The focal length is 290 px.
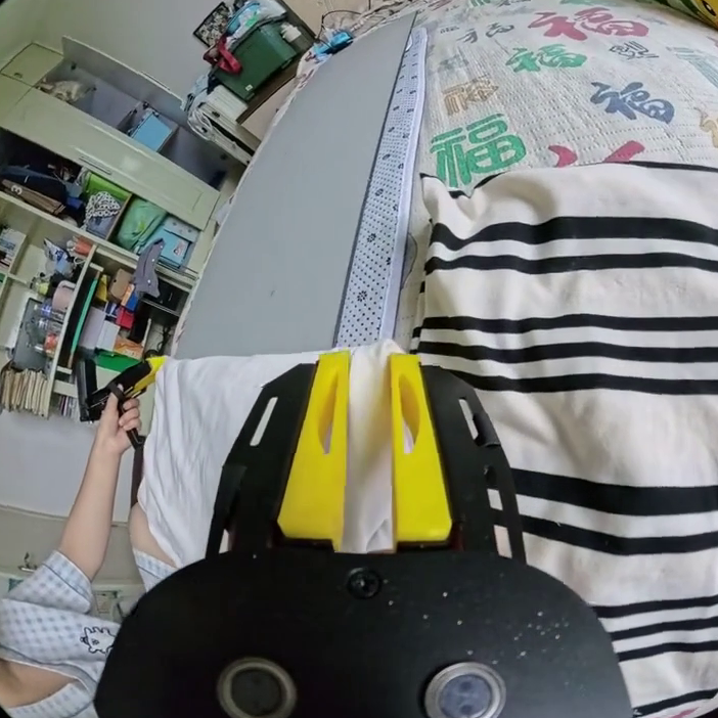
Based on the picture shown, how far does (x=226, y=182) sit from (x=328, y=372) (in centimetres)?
356.8

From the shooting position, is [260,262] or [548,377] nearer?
[548,377]

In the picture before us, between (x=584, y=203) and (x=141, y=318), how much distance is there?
129.54 inches

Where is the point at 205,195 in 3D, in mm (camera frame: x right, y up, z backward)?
(-1610, 1693, -2487)

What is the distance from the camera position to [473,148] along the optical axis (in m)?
0.298

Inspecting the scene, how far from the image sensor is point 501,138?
27.3 cm

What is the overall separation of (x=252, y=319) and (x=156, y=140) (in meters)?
3.247

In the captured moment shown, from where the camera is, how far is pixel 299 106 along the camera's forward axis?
825 millimetres

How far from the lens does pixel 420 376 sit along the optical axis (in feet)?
0.340

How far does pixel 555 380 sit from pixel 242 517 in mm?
198

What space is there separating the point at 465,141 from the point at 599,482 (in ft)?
1.348

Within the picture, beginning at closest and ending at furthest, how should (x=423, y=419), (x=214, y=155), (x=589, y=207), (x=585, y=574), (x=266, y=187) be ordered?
1. (x=423, y=419)
2. (x=585, y=574)
3. (x=589, y=207)
4. (x=266, y=187)
5. (x=214, y=155)

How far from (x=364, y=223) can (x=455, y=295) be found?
0.185 meters

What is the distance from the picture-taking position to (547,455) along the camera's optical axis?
163mm

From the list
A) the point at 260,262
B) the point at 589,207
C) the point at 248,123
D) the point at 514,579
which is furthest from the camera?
the point at 248,123

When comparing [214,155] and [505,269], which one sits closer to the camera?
[505,269]

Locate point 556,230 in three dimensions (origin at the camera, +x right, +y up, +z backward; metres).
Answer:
(0.159, 0.104, -0.186)

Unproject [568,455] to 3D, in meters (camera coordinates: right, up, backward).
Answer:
(0.138, -0.063, -0.153)

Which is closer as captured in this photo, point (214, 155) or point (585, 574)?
point (585, 574)

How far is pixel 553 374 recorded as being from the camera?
0.172m

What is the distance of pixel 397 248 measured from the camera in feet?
0.991

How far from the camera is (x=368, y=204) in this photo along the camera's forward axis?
0.353 meters

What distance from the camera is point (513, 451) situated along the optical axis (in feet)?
0.593
